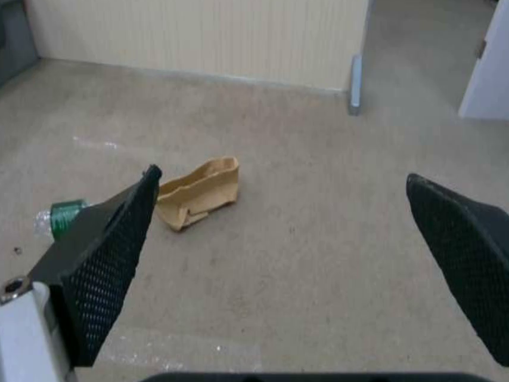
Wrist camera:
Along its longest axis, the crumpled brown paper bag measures 18.5 centimetres.
